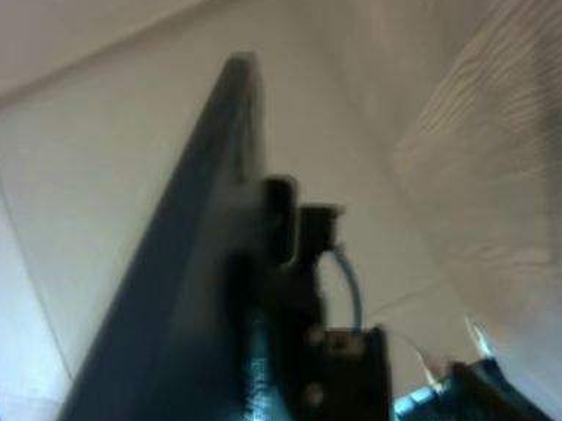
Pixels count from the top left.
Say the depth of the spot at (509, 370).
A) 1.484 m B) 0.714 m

B

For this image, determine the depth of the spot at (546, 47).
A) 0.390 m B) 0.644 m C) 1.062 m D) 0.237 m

D

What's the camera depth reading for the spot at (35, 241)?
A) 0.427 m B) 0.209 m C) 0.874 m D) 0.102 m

C

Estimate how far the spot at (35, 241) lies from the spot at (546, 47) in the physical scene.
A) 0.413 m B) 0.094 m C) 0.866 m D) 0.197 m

C

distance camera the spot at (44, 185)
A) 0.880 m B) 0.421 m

A

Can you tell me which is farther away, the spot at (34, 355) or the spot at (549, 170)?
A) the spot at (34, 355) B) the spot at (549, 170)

A

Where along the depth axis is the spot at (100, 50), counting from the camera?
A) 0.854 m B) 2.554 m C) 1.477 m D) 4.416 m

A

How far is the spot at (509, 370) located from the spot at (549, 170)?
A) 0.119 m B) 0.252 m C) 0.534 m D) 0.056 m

C

